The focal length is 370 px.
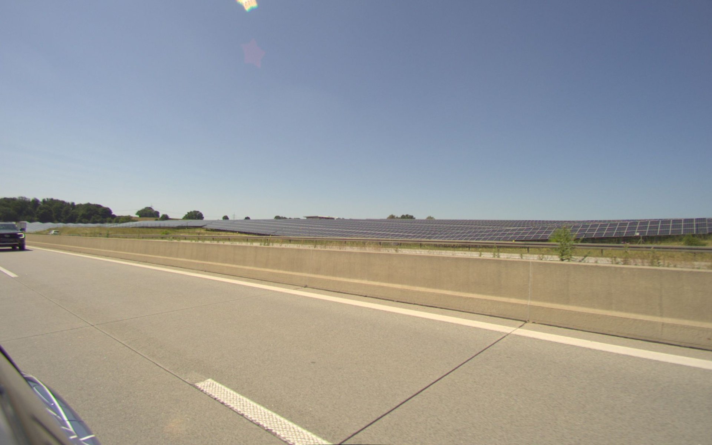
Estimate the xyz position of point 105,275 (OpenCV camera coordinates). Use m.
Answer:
(-7.74, 1.66, 11.68)

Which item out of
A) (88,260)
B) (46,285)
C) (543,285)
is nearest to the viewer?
(543,285)

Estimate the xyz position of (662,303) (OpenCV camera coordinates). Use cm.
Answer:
(387, 99, 459)

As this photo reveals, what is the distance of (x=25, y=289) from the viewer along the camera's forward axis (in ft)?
29.9

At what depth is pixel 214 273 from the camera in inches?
456

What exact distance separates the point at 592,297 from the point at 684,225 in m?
51.6

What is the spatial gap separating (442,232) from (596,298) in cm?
7245

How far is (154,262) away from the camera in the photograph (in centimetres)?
1472

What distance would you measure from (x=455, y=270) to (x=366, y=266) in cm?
199

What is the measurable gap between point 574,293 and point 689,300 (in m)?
1.20

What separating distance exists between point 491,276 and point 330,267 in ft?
12.0

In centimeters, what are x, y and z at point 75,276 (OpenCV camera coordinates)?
(-845, 167, 1139)

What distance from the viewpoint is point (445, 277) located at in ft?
21.4

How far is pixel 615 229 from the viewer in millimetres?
47216

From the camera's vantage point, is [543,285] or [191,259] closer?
[543,285]

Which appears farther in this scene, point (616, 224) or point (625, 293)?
point (616, 224)

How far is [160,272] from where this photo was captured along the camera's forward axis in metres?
12.1

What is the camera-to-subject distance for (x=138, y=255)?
15975 millimetres

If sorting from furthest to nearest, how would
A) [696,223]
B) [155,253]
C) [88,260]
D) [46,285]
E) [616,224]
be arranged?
[616,224] > [696,223] > [88,260] > [155,253] > [46,285]

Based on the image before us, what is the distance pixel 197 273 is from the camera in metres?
11.9

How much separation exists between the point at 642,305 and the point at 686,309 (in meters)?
0.42

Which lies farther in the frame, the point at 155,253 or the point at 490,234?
the point at 490,234

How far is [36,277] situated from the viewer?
443 inches
